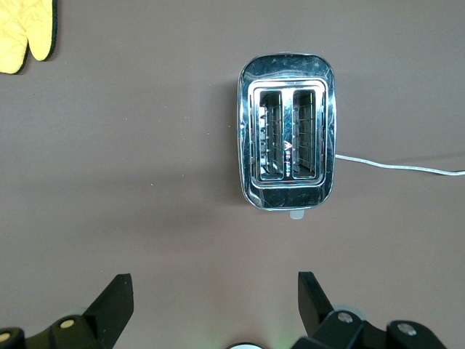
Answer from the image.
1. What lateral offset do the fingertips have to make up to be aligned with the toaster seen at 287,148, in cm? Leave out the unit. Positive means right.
9.9
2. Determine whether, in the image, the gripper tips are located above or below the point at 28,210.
below
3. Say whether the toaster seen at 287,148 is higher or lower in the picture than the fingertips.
higher
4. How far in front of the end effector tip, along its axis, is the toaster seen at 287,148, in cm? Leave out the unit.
30.0
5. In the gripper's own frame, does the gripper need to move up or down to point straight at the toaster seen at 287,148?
up
